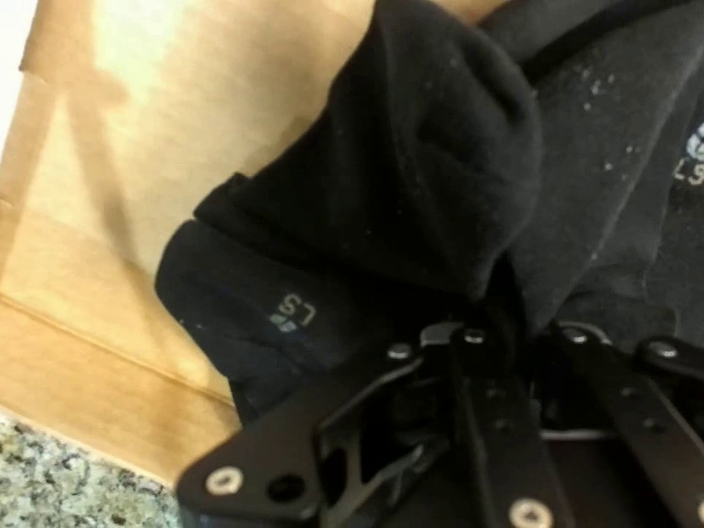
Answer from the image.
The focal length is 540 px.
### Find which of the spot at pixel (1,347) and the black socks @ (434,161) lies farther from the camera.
the spot at pixel (1,347)

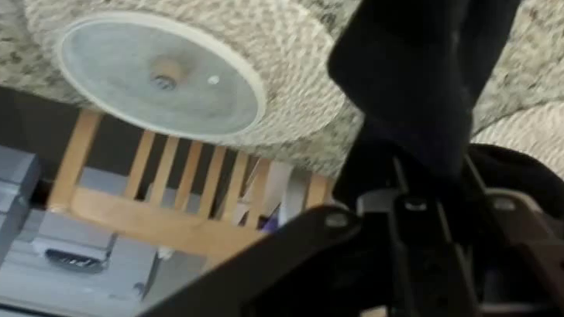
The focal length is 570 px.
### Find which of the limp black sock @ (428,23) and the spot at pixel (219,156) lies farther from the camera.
the spot at pixel (219,156)

